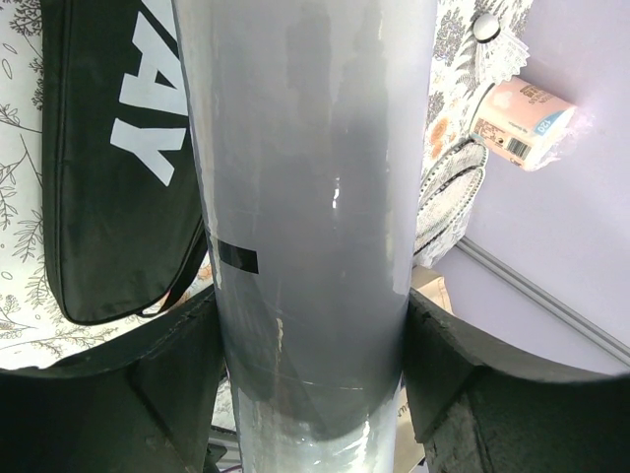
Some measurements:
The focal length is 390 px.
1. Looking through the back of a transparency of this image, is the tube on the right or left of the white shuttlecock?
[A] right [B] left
[A]
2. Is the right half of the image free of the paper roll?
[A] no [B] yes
[A]
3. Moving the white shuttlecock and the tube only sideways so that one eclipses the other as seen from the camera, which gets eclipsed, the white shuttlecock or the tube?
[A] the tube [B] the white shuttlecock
[B]
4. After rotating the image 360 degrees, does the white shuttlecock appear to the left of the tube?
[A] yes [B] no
[B]
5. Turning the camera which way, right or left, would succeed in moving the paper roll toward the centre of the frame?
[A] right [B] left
[A]
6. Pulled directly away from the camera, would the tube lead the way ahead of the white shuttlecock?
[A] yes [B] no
[B]
